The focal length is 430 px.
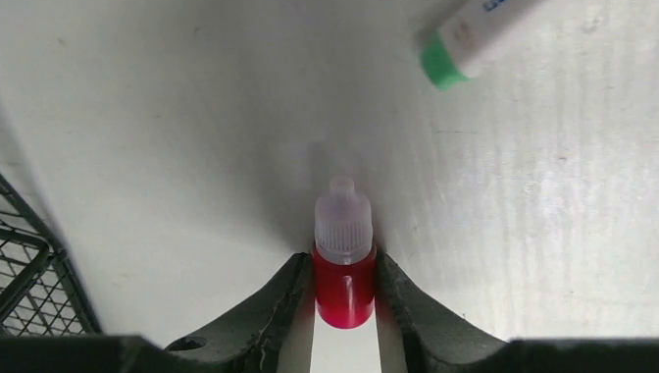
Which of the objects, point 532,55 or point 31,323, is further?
point 31,323

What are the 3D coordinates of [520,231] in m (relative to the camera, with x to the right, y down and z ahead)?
(0.058, 0.013, 0.125)

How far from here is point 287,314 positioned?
0.287 feet

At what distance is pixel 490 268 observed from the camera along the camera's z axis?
138mm

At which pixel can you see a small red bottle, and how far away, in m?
[344, 293], 0.135 m

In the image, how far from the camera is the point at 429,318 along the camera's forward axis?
3.32 inches

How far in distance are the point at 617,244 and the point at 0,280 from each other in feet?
0.802

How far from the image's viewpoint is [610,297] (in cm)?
13.7

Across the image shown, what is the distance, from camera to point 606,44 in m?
0.086

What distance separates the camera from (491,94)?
98 mm

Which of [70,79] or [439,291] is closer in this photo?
[70,79]

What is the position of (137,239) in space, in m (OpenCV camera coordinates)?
(-0.072, 0.020, 0.162)

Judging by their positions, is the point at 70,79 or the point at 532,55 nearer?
the point at 532,55

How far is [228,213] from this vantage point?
0.143 meters

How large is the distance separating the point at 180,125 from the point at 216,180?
0.067 ft

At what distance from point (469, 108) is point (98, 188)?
12.1 centimetres

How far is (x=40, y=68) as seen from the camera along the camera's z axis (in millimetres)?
117

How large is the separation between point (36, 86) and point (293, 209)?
79 mm
